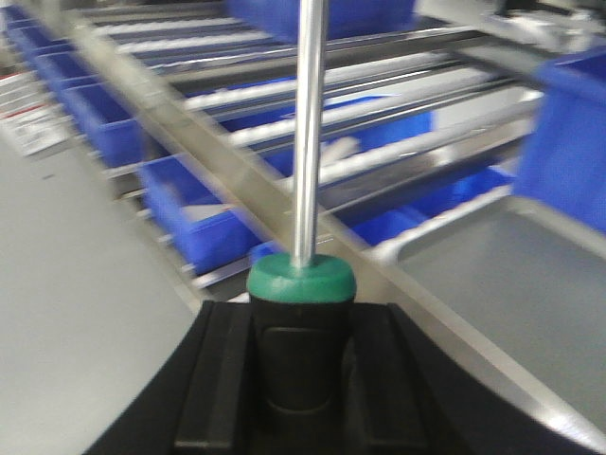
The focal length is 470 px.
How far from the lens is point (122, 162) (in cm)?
153.6

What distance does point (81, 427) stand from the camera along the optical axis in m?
1.226

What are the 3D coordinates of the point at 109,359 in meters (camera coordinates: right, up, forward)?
(-0.565, -0.435, 1.383)

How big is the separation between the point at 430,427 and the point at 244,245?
1.161 metres

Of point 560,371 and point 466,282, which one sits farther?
point 466,282

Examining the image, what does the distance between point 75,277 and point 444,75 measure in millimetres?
1368

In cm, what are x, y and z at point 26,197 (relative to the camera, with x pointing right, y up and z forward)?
(-117.9, 6.1, 202.3)

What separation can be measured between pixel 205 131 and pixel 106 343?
1034 millimetres

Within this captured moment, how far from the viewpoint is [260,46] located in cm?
106.5

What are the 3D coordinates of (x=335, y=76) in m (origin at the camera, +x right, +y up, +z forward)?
(0.073, 0.292, 1.009)

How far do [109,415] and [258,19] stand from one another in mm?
1080

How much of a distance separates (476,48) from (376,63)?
0.314 metres

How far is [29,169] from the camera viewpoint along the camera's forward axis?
2.198m

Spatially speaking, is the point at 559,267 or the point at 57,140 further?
the point at 57,140

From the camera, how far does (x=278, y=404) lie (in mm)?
107

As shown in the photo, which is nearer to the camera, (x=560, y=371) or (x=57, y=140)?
(x=560, y=371)

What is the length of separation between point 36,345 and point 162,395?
159.3cm

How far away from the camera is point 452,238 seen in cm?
54.9

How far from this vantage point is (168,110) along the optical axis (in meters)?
0.735

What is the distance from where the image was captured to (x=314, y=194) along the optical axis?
0.112 meters

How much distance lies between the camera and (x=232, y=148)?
23.87 inches

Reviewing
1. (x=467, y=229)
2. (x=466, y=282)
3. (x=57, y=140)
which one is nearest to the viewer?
(x=466, y=282)

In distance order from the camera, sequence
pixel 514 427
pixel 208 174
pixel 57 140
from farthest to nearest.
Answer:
pixel 57 140 > pixel 208 174 > pixel 514 427
